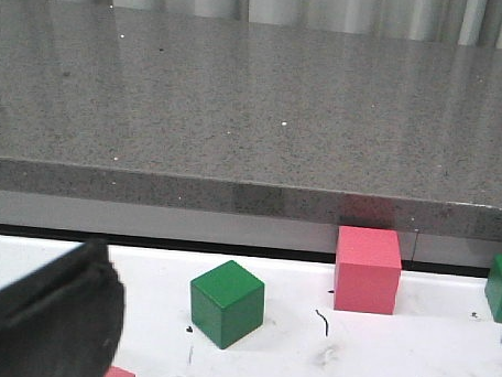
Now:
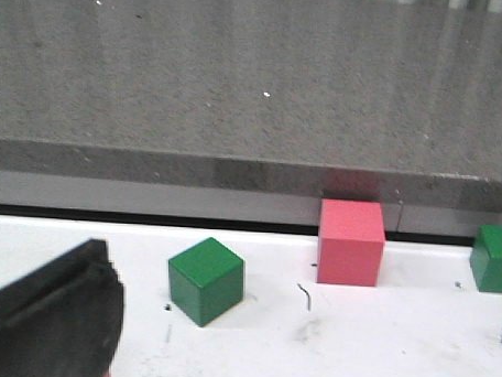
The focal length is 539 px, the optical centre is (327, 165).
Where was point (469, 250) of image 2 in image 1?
[484, 281]
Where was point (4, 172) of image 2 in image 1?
[33, 195]
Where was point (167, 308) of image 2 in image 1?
[189, 329]
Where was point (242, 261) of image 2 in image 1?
[262, 284]
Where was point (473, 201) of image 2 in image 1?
[488, 229]
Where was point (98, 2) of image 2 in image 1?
[122, 36]
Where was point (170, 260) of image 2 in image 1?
[192, 282]
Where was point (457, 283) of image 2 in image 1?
[473, 313]
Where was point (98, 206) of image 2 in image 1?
[121, 230]
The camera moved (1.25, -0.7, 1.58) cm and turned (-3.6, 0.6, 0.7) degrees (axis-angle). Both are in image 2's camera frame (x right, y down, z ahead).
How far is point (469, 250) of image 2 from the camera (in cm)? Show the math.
Same point in image 1: (484, 281)
Lens distortion: small
Corrected for the turn = (484, 281) rotated by (3.6, -0.6, -0.7) degrees = (477, 244)
Parallax in x = 477 - 469 = 8 px, too small to triangulate
Depth by eye ≈ 58.5 cm
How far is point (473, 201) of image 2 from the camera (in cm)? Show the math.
Same point in image 1: (488, 229)
Lens distortion: small
Corrected for the turn = (488, 229) rotated by (3.6, -0.6, -0.7) degrees = (482, 193)
Parallax in x = 482 - 473 = 9 px, too small to triangulate
Depth by eye ≈ 55.4 cm
